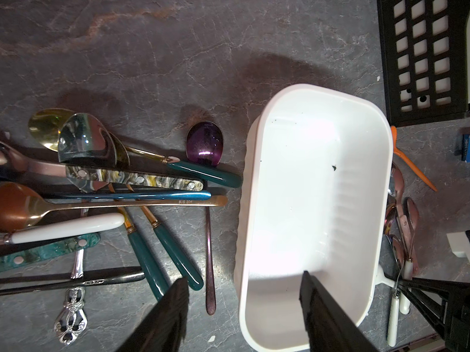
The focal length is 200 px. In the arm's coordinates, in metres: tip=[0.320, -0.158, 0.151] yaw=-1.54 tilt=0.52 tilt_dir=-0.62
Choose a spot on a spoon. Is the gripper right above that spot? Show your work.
Spoon: pixel (13, 207)
Going straight down, the gripper lands at: (207, 215)
Gap right in the image ~ -0.156 m
Gap up in the image ~ 0.023 m
Image right, in the arm's axes = (cos(yaw), sin(yaw)) = (cos(-1.54), sin(-1.54)) = (0.031, -1.000)
Image up, in the arm's axes = (-sin(yaw), cos(yaw)) = (1.000, 0.031)
Move = gap right * image right + gap up * image up = -0.156 * (0.031, -1.000) + 0.023 * (1.000, 0.031) = (0.018, 0.157) m
Target = tip + move = (0.320, -0.158) + (0.018, 0.157) = (0.338, -0.001) m
Distance to move = sqrt(0.018**2 + 0.157**2) = 0.158 m
Lined up (within 0.02 m)? 0.158 >= 0.02, so no
